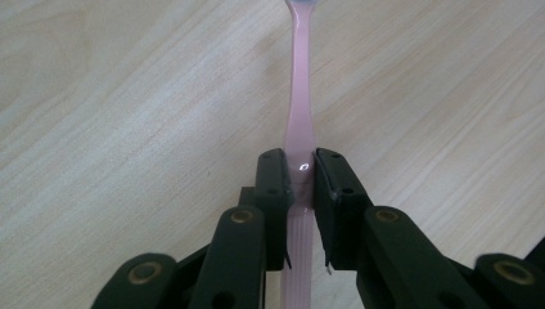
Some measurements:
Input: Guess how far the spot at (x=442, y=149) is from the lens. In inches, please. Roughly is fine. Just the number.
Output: 6
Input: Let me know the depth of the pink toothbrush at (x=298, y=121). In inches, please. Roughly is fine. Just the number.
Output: 4
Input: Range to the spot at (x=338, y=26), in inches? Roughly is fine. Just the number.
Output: 6
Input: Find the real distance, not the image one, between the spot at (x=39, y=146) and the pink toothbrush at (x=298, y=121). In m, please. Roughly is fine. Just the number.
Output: 0.12
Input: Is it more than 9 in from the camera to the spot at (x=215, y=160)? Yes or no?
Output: no
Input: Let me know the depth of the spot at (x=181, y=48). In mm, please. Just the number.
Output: 134
